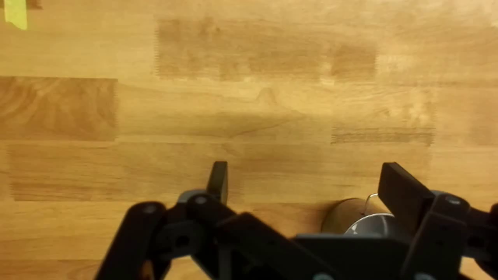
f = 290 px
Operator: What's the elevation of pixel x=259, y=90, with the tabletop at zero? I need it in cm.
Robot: about 0cm
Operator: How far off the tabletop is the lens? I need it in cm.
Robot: about 35cm
